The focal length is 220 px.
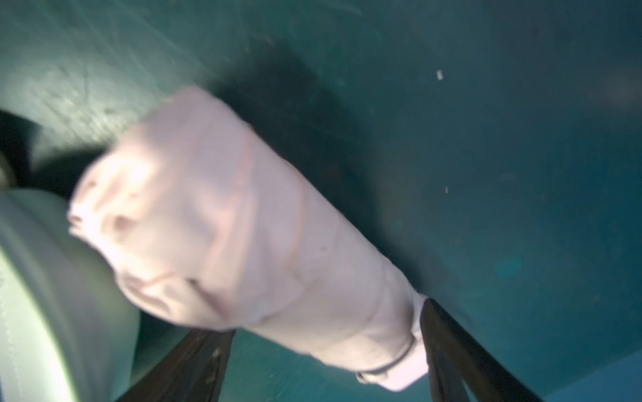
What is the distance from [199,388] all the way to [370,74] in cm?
12.2

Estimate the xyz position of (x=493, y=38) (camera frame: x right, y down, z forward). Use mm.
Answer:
(64, -52, 82)

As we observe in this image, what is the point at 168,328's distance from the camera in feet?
0.423

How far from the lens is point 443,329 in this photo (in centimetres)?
8.2

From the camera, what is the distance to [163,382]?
0.062m

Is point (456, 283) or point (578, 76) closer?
point (578, 76)

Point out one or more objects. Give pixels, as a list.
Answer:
- pink umbrella (264,237)

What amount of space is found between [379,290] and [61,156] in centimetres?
12.9

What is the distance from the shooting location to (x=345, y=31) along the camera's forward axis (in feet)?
0.250

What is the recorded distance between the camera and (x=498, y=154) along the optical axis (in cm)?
10.5

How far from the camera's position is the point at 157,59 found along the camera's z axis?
0.074m

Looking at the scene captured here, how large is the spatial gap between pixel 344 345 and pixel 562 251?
0.505ft

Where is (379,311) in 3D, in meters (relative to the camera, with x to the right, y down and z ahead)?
(0.024, 0.046, 0.091)

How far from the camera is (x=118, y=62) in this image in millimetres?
73

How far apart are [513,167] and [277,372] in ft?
0.626

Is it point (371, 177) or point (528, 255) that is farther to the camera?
point (528, 255)

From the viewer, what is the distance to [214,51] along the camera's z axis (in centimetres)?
7.4

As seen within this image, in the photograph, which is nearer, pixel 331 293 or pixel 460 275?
pixel 331 293
